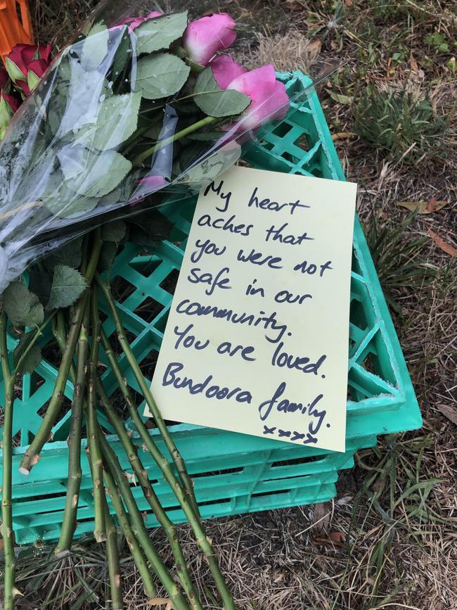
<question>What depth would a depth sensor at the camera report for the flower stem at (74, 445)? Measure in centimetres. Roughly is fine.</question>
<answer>About 46 cm.</answer>
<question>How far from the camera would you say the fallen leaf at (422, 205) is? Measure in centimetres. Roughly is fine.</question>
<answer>About 89 cm.</answer>
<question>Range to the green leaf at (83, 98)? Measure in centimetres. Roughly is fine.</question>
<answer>About 50 cm.</answer>
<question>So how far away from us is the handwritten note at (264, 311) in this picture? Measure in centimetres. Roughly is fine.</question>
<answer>About 55 cm.</answer>
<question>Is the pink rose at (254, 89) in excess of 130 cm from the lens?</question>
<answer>No.</answer>
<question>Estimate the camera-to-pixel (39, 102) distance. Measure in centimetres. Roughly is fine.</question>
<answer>About 50 cm.</answer>
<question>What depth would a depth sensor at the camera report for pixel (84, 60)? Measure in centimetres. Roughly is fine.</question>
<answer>About 51 cm.</answer>
